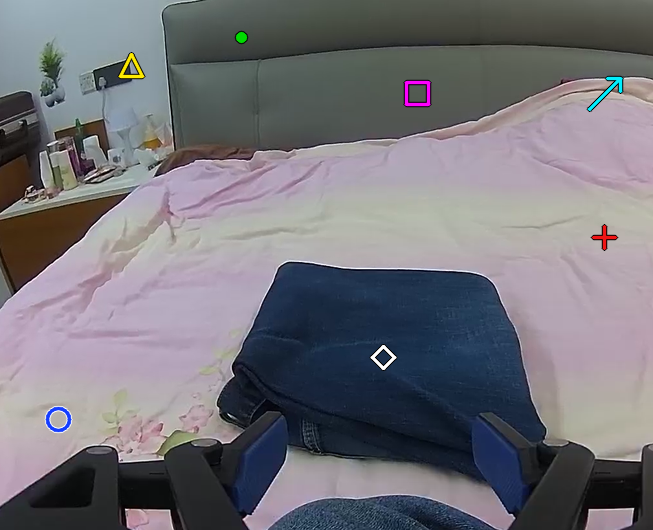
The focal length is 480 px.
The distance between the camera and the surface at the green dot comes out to 1353 mm.
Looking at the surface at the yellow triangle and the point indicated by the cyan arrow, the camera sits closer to the point indicated by the cyan arrow.
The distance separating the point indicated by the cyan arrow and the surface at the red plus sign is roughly 677 mm.
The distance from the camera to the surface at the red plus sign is 646 mm.
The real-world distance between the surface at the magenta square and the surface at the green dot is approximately 572 mm.
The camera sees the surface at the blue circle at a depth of 441 mm.
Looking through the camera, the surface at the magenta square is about 1245 mm away.
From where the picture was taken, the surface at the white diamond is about 434 mm away.
